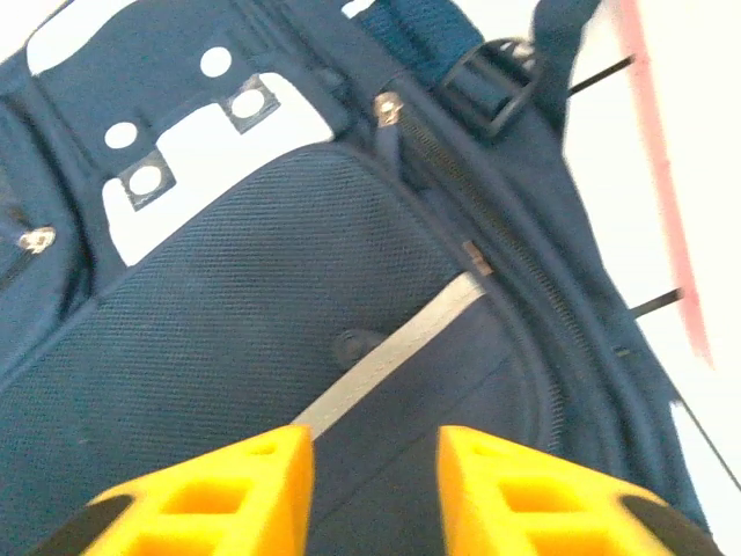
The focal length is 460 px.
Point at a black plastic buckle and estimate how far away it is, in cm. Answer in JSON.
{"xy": [490, 86], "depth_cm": 17.7}
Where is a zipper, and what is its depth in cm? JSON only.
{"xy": [408, 127], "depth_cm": 18.2}
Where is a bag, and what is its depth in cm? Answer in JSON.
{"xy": [397, 280], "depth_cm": 15.7}
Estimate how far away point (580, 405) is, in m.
0.140
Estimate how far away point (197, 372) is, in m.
0.167
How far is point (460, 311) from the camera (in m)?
0.146
